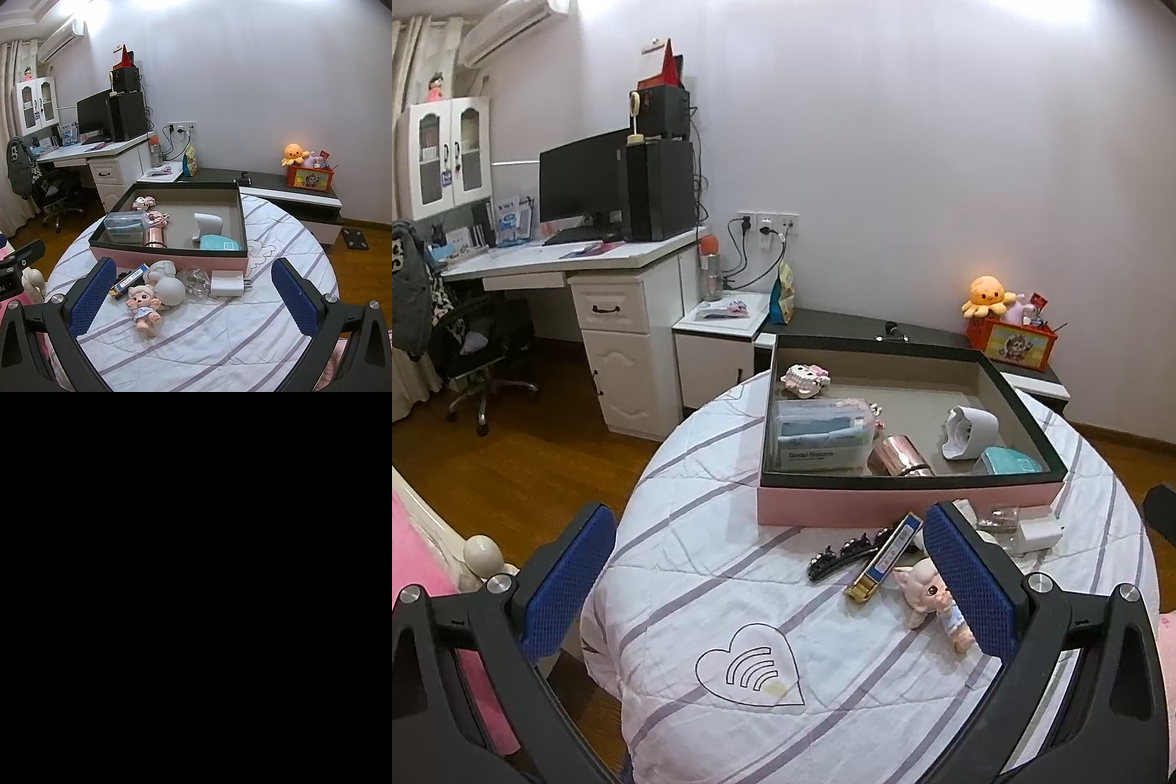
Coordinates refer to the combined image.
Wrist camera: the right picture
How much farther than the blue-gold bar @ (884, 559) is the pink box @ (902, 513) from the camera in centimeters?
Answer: 3.8
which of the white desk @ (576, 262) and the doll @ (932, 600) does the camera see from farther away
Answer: white desk
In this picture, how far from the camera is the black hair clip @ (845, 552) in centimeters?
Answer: 25.9
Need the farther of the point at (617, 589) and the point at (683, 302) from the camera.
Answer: point at (683, 302)
